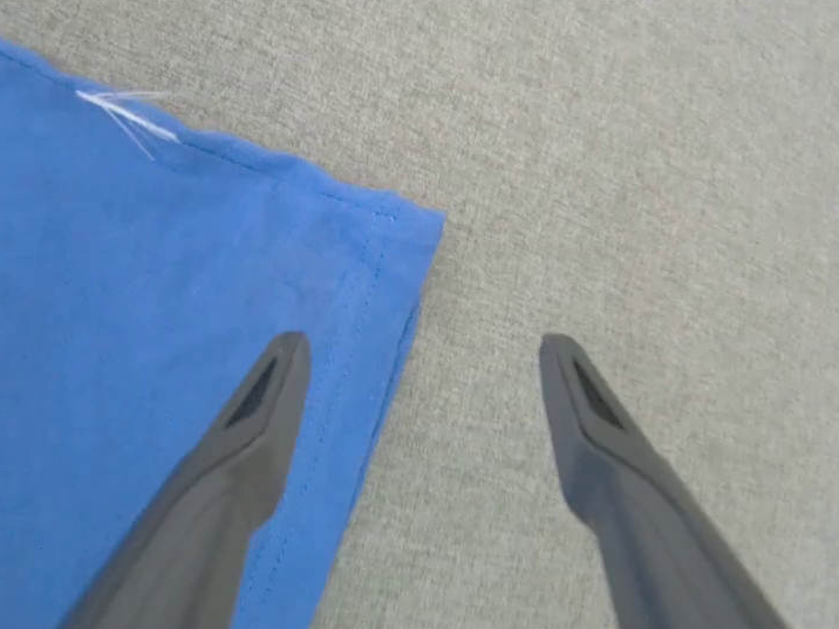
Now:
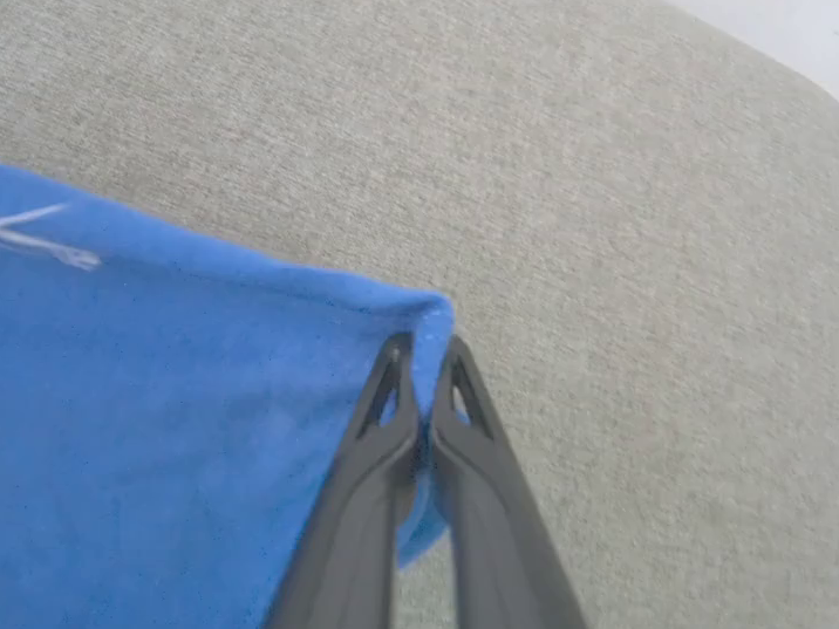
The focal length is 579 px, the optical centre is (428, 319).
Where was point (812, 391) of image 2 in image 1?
[820, 333]
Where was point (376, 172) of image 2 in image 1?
[390, 91]
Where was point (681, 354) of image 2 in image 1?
[697, 295]
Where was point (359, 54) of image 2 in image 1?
out of view
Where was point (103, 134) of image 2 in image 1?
[83, 42]
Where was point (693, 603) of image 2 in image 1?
hidden
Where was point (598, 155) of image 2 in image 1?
[630, 72]
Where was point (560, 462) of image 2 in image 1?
hidden
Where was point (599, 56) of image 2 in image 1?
out of view
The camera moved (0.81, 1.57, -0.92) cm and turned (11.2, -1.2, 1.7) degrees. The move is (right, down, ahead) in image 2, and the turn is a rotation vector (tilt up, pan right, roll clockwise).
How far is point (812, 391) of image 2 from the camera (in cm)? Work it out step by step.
Match in image 1: (820, 333)
Lens distortion: small
Corrected for the turn = (820, 333) rotated by (-11.2, 1.2, -1.7) degrees = (849, 437)
Disparity in y = 437 - 391 = 46 px
Pixels from centre = 437 - 319 = 118 px
Depth = (focal length * move down - pixels from centre * move ahead) / disparity = (579 * 1.57 - 118 * (-0.92)) / 46 = (909.03 - (-108.56)) / 46 = 1017.59 / 46 = 22.1 cm
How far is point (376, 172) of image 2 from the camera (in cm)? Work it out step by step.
Match in image 1: (390, 91)
Lens distortion: small
Corrected for the turn = (390, 91) rotated by (-11.2, 1.2, -1.7) degrees = (399, 215)
Disparity in y = 215 - 172 = 43 px
Pixels from centre = 215 - 319 = -104 px
Depth = (focal length * move down - pixels from centre * move ahead) / disparity = (579 * 1.57 - (-104) * (-0.92)) / 43 = (909.03 - 95.68) / 43 = 813.35 / 43 = 18.9 cm
